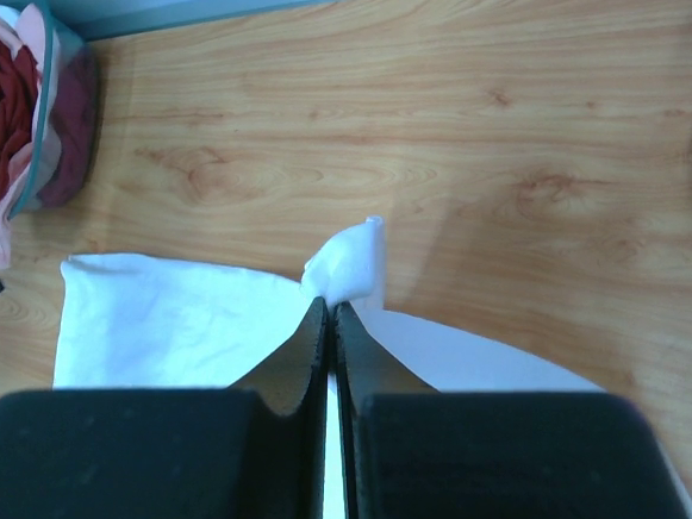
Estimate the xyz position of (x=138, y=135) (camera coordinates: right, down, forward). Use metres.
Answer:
(-0.221, -0.133, 0.482)

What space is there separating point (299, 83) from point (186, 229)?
0.573 feet

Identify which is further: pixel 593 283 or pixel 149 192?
pixel 149 192

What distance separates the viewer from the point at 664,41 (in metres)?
0.273

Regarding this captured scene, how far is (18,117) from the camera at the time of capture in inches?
18.16

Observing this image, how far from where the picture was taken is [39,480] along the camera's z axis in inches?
1.16

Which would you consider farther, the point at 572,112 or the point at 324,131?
the point at 324,131

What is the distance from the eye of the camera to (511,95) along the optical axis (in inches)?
12.26

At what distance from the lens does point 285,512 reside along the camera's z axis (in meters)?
0.054

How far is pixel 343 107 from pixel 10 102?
0.360 meters

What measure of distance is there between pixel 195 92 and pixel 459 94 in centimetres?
26.3

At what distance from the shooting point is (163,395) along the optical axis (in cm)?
3.3

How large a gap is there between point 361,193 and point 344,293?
22.4 centimetres

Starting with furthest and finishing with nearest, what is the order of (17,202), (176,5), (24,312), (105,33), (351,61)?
(24,312), (105,33), (176,5), (17,202), (351,61)

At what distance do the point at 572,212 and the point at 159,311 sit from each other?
37.3cm

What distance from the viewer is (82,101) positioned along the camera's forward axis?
0.481m

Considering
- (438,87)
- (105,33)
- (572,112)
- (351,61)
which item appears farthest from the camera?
(105,33)

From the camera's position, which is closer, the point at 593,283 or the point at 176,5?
the point at 593,283

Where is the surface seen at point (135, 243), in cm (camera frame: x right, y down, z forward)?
(-22.0, -1.7, 47.4)

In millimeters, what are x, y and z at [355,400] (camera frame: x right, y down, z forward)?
(1, 21, 70)

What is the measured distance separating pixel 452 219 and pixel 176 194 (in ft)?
0.900

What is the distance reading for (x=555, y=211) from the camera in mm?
296

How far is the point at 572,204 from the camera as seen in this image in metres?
0.292
